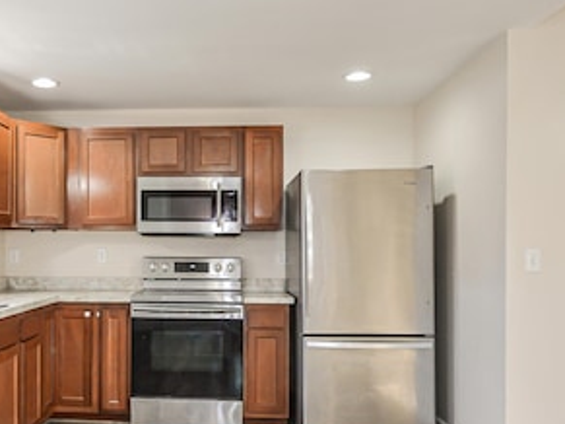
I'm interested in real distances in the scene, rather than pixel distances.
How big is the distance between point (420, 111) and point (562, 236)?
1650mm

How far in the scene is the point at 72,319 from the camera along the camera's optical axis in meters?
3.35

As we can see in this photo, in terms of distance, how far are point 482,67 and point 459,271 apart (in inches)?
45.9

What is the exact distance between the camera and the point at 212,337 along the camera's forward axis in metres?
3.44

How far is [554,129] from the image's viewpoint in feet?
10.1

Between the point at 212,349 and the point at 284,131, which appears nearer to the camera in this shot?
the point at 212,349

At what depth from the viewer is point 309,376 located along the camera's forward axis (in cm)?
340

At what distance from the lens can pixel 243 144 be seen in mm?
4029

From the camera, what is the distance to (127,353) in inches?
134

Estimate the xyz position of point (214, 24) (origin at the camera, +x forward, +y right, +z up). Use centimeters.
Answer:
(265, -35, 90)

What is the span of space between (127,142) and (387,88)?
1862 millimetres

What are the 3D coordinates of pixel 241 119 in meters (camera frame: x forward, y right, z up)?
(4.38, -0.37, 0.73)

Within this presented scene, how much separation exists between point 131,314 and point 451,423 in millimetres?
2142

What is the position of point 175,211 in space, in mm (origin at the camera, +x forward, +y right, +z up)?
(3833, -802, 2)

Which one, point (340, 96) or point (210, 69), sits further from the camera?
point (340, 96)

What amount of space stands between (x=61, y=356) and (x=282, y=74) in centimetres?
236

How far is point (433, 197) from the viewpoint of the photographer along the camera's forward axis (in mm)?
3762

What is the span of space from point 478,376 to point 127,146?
2.72m

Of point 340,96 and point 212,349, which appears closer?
point 212,349

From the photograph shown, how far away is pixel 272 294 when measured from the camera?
3.97 meters

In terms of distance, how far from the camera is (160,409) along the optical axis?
11.0 feet
